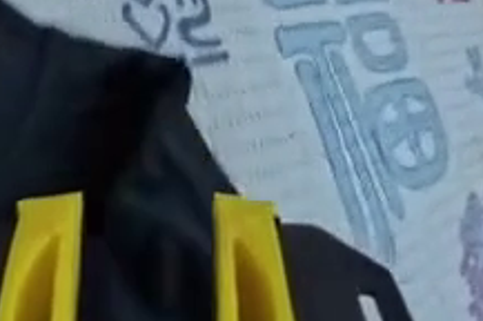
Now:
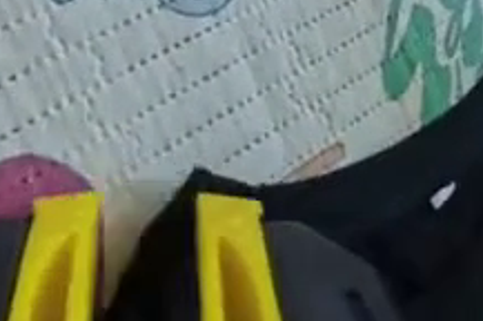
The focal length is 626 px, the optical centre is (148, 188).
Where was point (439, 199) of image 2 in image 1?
out of view
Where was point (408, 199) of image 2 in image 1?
out of view
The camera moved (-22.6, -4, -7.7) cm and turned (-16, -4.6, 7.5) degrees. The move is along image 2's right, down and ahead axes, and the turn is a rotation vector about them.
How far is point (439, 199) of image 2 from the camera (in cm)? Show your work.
Match in image 1: out of view, so can't triangulate
Depth ≈ 24.0 cm
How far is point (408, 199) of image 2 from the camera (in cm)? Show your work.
Match in image 1: out of view, so can't triangulate
Depth ≈ 23.1 cm
